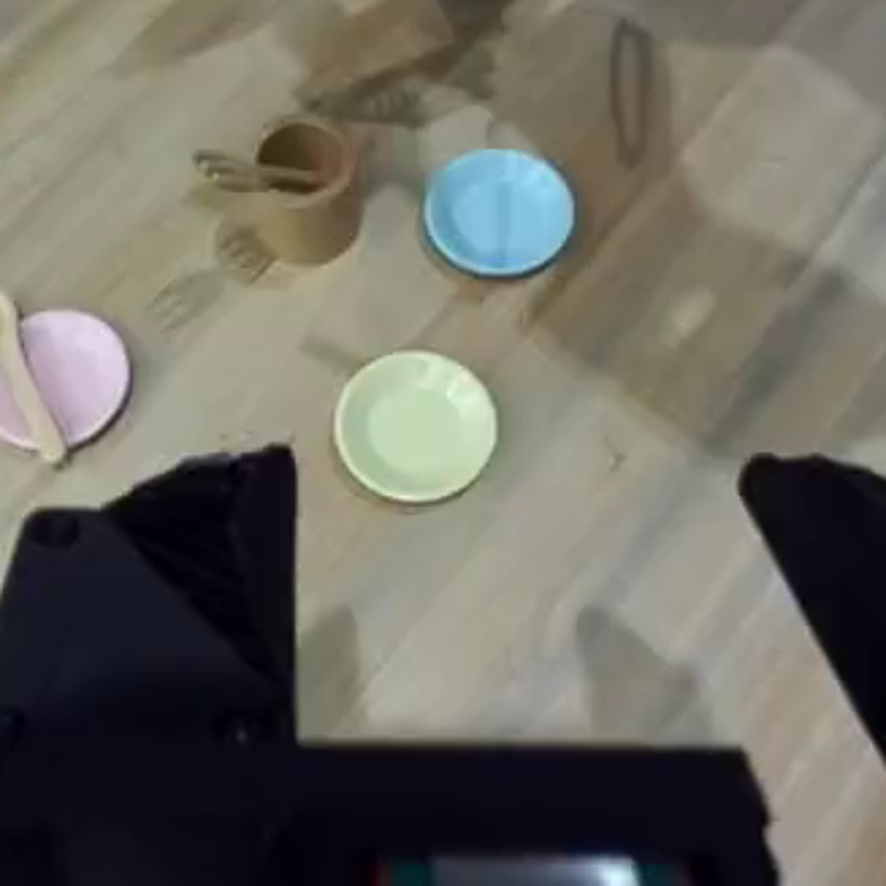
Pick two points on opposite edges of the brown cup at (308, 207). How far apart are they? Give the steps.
True span ≈ 7.5 cm
Edges: (308, 117), (308, 264)
Span in the image = 264 - 117 = 147 px
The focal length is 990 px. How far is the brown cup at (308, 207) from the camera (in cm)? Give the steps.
Distance = focal length · true span / span in the image = 990 · 7.5 / 147 = 50.5 cm
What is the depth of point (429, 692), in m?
0.452
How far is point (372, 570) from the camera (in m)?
0.475
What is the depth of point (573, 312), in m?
0.517
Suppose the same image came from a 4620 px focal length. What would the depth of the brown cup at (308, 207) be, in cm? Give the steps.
Distance = focal length · true span / span in the image = 4620 · 7.5 / 147 = 235.7 cm
